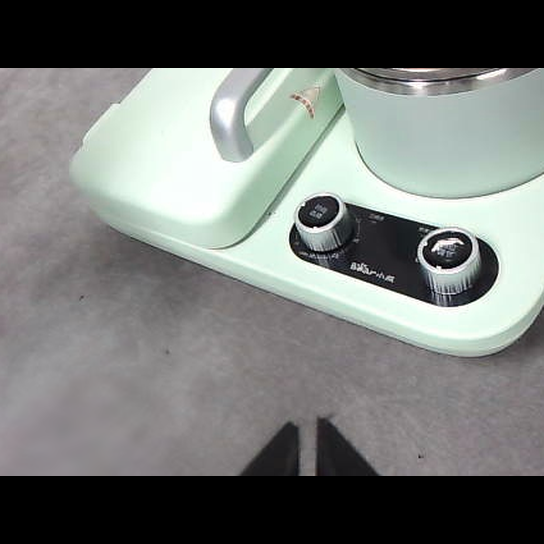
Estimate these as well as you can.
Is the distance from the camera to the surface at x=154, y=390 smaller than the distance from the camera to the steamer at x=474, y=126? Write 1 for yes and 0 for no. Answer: 0
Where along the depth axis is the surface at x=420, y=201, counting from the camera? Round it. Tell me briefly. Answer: 36cm from the camera.
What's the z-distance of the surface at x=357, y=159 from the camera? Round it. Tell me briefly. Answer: Approximately 40cm.
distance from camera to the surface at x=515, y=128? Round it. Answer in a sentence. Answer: It's 31cm away.
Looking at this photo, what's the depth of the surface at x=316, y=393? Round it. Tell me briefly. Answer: About 37cm.
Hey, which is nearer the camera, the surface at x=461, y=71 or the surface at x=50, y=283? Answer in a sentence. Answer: It's the surface at x=461, y=71.
